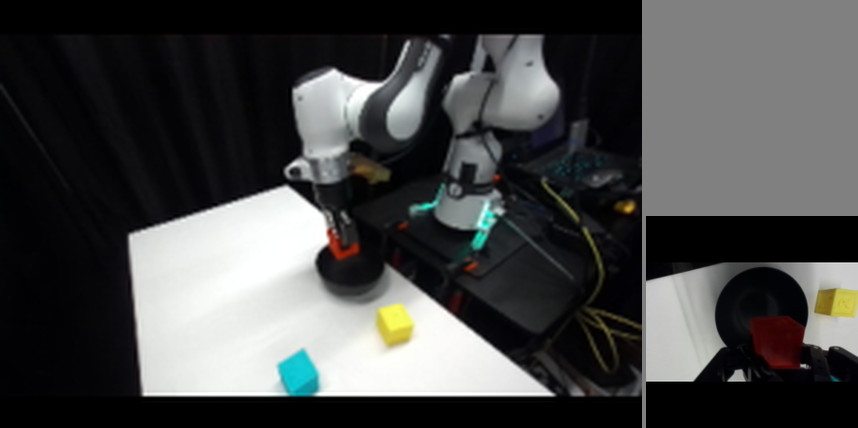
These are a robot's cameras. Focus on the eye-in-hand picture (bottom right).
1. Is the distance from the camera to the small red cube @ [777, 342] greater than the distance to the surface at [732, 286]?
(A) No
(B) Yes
A
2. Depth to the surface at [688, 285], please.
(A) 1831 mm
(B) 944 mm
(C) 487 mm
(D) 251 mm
D
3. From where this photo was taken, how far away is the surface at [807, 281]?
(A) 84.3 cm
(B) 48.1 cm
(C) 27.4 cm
C
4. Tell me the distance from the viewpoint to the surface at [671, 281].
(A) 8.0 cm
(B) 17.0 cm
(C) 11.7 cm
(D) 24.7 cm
D
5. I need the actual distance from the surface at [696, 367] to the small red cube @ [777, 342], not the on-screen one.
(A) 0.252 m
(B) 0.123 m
A
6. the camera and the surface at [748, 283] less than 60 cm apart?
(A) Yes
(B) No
A
